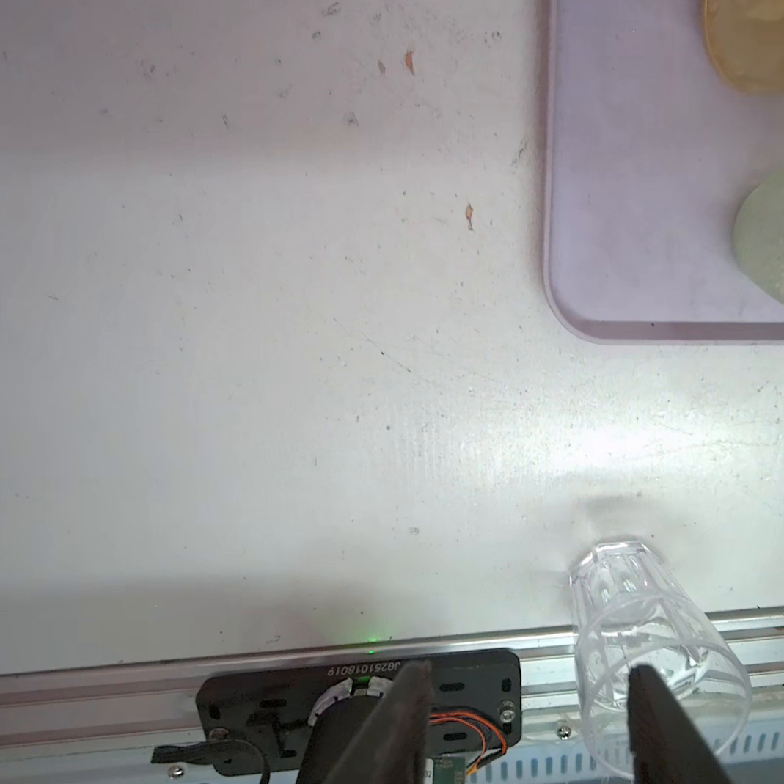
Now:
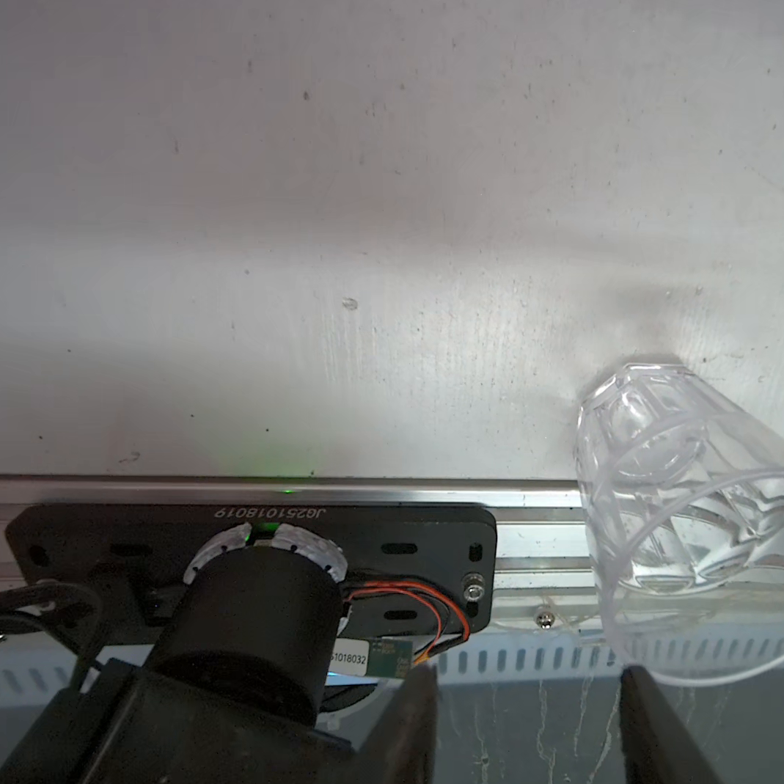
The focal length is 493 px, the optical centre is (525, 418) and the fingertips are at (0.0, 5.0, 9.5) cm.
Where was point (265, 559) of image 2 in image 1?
[363, 704]
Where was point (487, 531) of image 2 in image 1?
[513, 668]
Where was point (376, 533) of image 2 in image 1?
[435, 677]
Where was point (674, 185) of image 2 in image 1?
[611, 439]
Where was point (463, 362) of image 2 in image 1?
[487, 556]
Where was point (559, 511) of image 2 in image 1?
[564, 648]
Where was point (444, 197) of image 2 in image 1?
[466, 462]
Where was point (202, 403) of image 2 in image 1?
[321, 600]
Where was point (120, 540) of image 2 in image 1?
[266, 697]
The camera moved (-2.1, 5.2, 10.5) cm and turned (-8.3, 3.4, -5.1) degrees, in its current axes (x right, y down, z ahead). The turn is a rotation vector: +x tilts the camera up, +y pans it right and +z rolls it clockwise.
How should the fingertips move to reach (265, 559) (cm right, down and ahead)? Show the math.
Match in image 1: (363, 704)
Lens distortion: small
Without the rotation = (363, 704) rotated by (8.3, -3.4, 5.1) degrees = (321, 605)
Disparity in x = 321 - 265 = 56 px
Pixels from centre = 321 - 525 = -204 px
Depth = (focal length * move right - pixels from centre * move ahead) / disparity = (493 * (-2.1) - (-204) * 10.5) / 56 = (-1035.3 - (-2142)) / 56 = 1106.7 / 56 = 19.8 cm
Right of the camera ≈ -10.5 cm
Down from the camera ≈ 5.3 cm
From the fingertips = (right, down, depth) - fingertips = (-10.5, 5.3, 19.8) - (0.0, 5.0, 9.5) = (-10.5, 0.3, 10.3) cm
Would the fingertips close on that exact spot? no
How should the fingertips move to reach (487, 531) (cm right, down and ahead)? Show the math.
Match in image 1: (513, 668)
Lens distortion: small, but non-square pixels can throw off triangulation
Depth by eye ≈ 22.5 cm
Right of the camera ≈ -1.7 cm
Down from the camera ≈ 4.8 cm
From the fingertips = (right, down, depth) - fingertips = (-1.7, 4.8, 22.5) - (0.0, 5.0, 9.5) = (-1.7, -0.2, 13.0) cm
Would the fingertips close on that exact spot? no
